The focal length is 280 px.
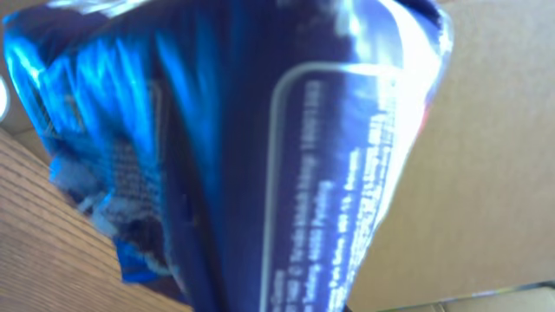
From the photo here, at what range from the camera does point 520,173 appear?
1.110 ft

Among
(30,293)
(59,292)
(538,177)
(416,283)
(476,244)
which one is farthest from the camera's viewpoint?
(416,283)

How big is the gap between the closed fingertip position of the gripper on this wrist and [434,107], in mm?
248

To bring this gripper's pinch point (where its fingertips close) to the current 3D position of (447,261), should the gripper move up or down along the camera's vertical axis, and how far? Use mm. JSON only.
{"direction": "down", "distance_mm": 137}

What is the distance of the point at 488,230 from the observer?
1.333ft

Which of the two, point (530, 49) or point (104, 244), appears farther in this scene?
point (104, 244)

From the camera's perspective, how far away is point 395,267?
0.46m

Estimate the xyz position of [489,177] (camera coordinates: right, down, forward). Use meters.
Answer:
(0.262, 0.027, 0.340)

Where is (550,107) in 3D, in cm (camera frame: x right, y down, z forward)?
(27.7, -4.7, 28.1)

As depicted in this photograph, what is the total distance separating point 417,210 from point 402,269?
0.14 metres

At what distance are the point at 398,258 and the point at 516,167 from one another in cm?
20.7

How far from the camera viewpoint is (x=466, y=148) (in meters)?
0.31

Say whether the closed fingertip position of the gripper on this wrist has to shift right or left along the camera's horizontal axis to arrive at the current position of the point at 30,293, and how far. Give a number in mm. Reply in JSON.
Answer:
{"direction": "left", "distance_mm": 193}

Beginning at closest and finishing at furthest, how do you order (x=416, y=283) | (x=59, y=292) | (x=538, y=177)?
(x=59, y=292)
(x=538, y=177)
(x=416, y=283)

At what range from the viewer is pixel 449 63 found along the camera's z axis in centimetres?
24.2

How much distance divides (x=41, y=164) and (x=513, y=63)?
1.435ft

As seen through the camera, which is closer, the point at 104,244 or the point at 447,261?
the point at 104,244

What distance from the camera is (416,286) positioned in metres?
0.49

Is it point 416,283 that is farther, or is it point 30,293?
point 416,283

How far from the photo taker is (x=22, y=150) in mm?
246

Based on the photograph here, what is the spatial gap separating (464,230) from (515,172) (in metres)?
0.11

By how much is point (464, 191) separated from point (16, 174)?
47.5cm

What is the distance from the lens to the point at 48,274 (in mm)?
237

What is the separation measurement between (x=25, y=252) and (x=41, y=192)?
0.05 meters

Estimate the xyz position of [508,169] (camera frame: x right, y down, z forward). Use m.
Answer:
(0.279, 0.018, 0.332)

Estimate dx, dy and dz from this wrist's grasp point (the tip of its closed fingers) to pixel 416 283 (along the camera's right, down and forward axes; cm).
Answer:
(24.7, 19.0, 39.1)

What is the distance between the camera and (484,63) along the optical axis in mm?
244
